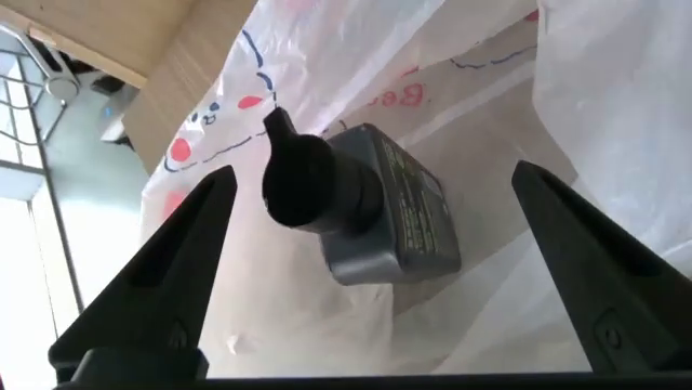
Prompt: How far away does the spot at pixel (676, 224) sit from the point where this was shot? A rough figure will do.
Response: 12 centimeters

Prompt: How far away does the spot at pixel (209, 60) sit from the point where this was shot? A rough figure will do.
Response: 38 centimeters

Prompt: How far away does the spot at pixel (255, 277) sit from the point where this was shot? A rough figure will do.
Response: 23 centimeters

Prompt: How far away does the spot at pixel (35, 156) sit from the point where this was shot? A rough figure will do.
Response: 212 centimeters

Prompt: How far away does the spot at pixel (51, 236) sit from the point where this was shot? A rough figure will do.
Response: 186 centimeters

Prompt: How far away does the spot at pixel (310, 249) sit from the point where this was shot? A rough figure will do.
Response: 25 centimeters

